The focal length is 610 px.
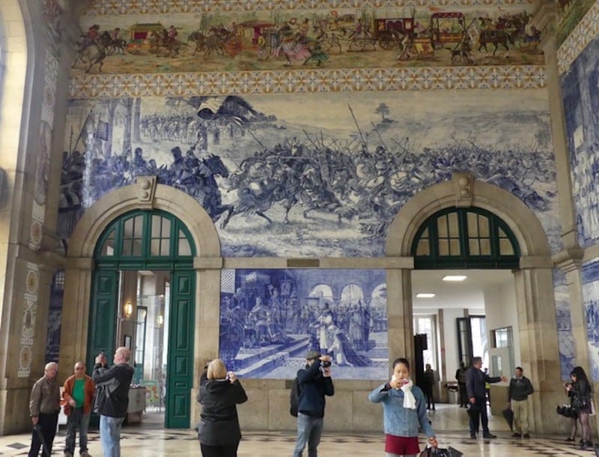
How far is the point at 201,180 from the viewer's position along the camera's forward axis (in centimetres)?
1288

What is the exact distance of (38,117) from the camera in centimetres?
1223

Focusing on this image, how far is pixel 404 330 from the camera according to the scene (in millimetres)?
12023

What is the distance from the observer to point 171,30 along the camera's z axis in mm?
13633

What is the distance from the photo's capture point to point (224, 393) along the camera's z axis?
495 cm

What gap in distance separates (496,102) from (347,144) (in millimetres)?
3323

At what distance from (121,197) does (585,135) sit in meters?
9.38

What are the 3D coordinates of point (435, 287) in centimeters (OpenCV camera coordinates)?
(418, 181, 1866)

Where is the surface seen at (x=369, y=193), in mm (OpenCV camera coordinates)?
(1464, -728, 12695)

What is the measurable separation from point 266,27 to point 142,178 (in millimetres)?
4382

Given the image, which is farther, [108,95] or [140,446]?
[108,95]

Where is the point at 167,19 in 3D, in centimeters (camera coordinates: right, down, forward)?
(-299, -474, 1373)

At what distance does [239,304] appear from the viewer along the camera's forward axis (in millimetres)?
12289

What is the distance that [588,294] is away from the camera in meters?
11.3

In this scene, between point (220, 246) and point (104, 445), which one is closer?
point (104, 445)

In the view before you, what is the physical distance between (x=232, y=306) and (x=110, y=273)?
9.03 ft

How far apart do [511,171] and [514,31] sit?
126 inches

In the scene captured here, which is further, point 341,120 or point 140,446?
point 341,120

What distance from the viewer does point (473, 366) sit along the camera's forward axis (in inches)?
432

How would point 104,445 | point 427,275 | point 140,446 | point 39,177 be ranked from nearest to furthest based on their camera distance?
point 104,445 → point 140,446 → point 39,177 → point 427,275

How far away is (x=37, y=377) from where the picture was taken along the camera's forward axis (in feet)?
38.6

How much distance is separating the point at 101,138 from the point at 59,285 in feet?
10.7

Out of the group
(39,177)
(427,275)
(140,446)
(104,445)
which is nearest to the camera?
(104,445)
